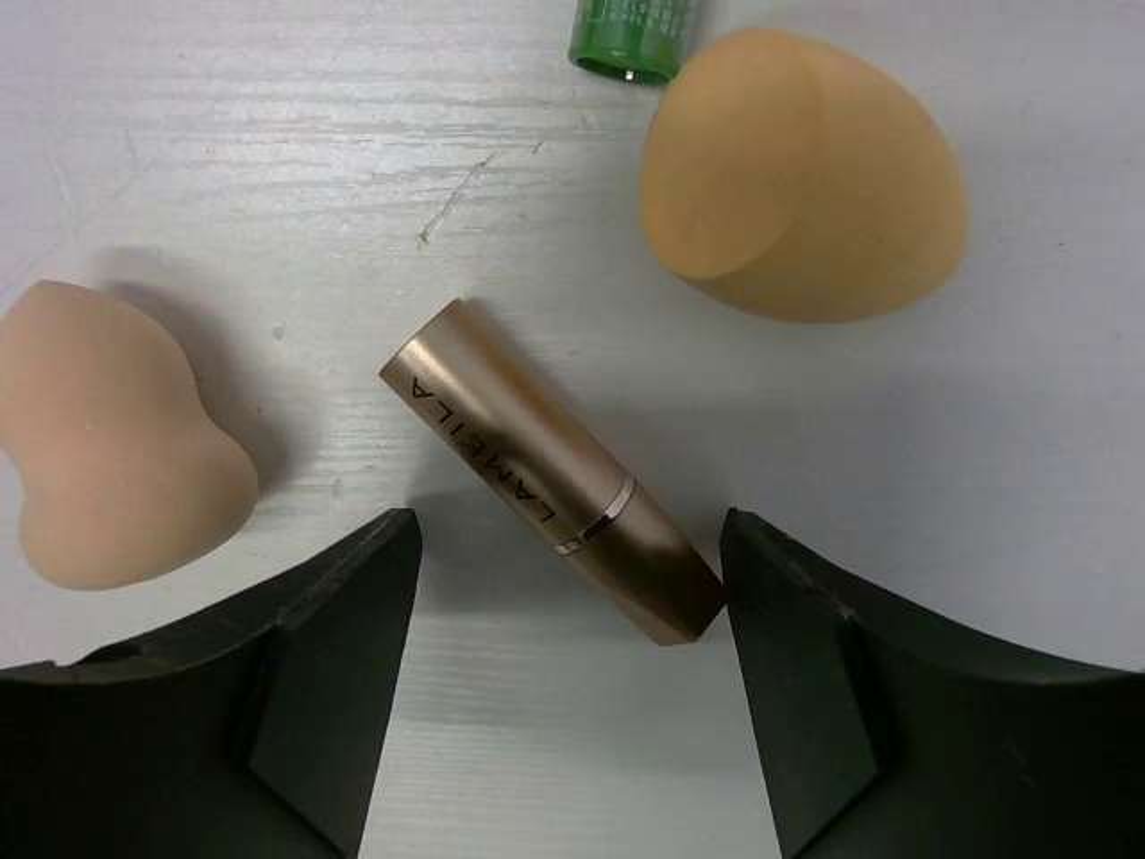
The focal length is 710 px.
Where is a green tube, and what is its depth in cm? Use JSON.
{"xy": [627, 36], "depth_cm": 10.9}
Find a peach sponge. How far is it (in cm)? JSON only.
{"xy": [117, 469], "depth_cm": 11.6}
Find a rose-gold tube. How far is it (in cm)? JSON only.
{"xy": [546, 469], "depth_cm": 12.6}
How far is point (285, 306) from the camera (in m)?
0.138
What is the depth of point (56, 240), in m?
0.136
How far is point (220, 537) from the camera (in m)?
0.128
